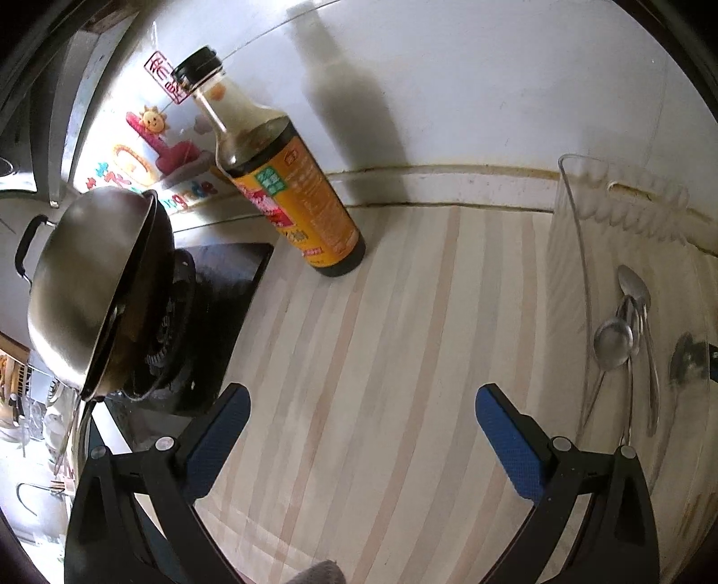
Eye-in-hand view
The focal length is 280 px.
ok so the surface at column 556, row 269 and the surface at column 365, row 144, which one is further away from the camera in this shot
surface at column 365, row 144
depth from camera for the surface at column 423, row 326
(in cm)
23.6
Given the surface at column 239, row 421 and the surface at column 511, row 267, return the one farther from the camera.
surface at column 511, row 267
